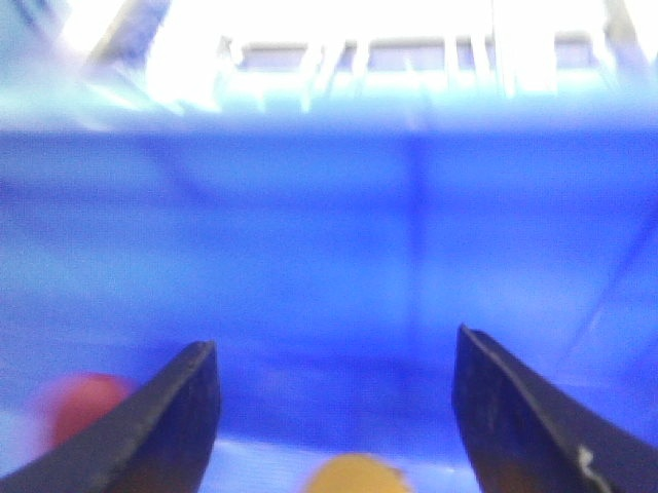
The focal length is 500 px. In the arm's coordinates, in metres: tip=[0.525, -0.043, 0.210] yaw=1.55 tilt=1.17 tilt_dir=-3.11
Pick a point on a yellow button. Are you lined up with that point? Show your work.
Yellow button: at (355, 476)
Going straight down, the gripper lands at: (365, 482)
Error right in the picture ≈ -0.004 m
Error up in the picture ≈ 0.002 m
Picture right, in the arm's axes = (cos(yaw), sin(yaw)) = (cos(1.55), sin(1.55)) = (0.021, 1.000)
Picture up, in the arm's axes = (-sin(yaw), cos(yaw)) = (-1.000, 0.021)
Move = error right * picture right + error up * picture up = -0.004 * (0.021, 1.000) + 0.002 * (-1.000, 0.021) = (-0.002, -0.004) m
Goal = tip + move = (0.525, -0.043) + (-0.002, -0.004) = (0.523, -0.047) m
Length of the move = sqrt((-0.002)^2 + (-0.004)^2) = 0.004 m
Lined up (within 0.02 m)? 0.004 < 0.02, so yes
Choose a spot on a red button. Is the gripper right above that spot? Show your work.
Red button: at (77, 406)
Going straight down, the gripper lands at: (365, 482)
Error right in the picture ≈ -0.107 m
Error up in the picture ≈ 0.034 m
Picture right, in the arm's axes = (cos(yaw), sin(yaw)) = (cos(1.55), sin(1.55)) = (0.021, 1.000)
Picture up, in the arm's axes = (-sin(yaw), cos(yaw)) = (-1.000, 0.021)
Move = error right * picture right + error up * picture up = -0.107 * (0.021, 1.000) + 0.034 * (-1.000, 0.021) = (-0.036, -0.106) m
Goal = tip + move = (0.525, -0.043) + (-0.036, -0.106) = (0.489, -0.149) m
Length of the move = sqrt((-0.036)^2 + (-0.106)^2) = 0.112 m
Lined up (within 0.02 m)? 0.112 >= 0.02, so no
